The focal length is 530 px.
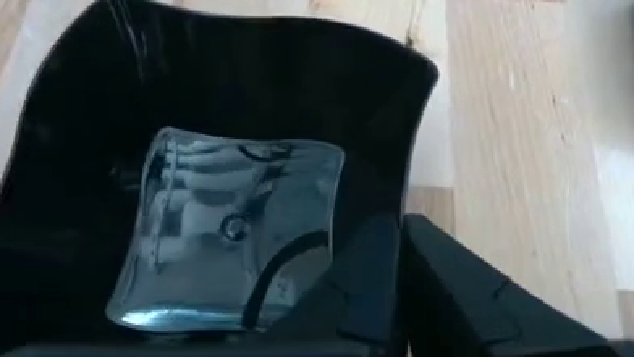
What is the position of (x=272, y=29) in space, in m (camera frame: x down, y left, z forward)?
(-0.036, 0.011, 0.127)

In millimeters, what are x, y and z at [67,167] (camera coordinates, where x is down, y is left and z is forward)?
(-3, 59, 127)

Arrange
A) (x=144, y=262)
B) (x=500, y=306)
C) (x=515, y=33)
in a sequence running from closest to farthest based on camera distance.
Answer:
(x=500, y=306)
(x=144, y=262)
(x=515, y=33)

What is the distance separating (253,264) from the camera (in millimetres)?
131

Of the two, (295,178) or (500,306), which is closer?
(500,306)

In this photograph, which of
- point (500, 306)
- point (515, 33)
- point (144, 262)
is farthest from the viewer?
point (515, 33)

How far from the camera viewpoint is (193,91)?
0.14 m

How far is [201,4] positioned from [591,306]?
14.6cm

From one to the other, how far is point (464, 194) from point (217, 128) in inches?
2.78

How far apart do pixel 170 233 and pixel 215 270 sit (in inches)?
0.58

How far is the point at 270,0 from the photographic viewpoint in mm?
171

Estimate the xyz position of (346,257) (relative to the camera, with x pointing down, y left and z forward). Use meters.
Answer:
(0.013, -0.005, 0.084)

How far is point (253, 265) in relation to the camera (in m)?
0.13

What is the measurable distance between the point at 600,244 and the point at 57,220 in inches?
5.51

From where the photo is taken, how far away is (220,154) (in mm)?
140

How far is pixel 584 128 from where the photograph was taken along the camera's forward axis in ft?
0.51

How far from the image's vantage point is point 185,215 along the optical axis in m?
0.14

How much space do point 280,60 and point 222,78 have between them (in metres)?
0.02

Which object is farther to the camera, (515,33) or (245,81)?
(515,33)

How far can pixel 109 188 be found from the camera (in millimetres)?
133

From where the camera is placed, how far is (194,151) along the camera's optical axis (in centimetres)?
14.0

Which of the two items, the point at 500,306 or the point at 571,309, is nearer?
the point at 500,306

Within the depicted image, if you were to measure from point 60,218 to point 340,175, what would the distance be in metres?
0.07
